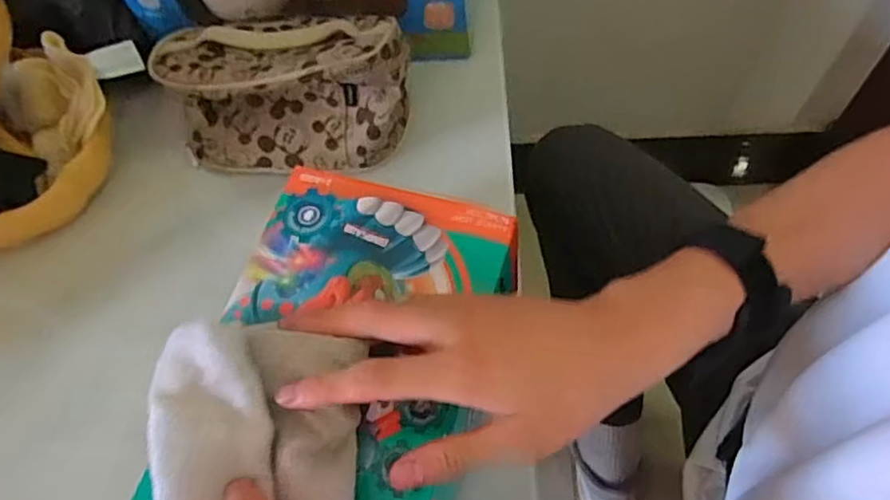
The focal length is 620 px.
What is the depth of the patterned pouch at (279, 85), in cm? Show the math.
Opposite edges: (148, 71), (410, 64)
Actual size ≈ 21.8 cm
Apparent size = √((410 − 148)² + (71 − 64)²) = 262 px
Distance from the camera = focal length × actual size ÷ apparent size = 620 × 21.8 ÷ 262 = 51.6 cm
